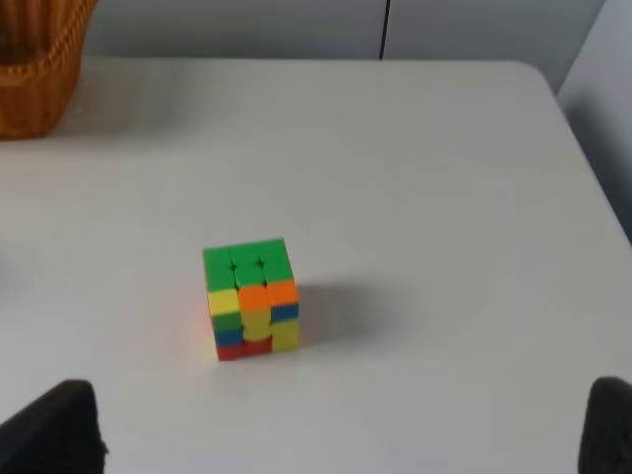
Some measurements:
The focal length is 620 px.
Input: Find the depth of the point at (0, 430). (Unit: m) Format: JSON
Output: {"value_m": 0.096}
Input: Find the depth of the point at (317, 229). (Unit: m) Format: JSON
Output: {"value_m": 0.505}
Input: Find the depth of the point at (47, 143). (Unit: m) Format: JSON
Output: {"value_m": 0.552}
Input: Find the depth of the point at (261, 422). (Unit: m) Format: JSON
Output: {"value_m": 0.394}
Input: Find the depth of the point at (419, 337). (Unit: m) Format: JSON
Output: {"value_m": 0.443}
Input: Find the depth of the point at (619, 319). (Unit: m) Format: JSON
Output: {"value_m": 0.467}
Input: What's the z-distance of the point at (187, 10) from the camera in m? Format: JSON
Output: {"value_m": 0.701}
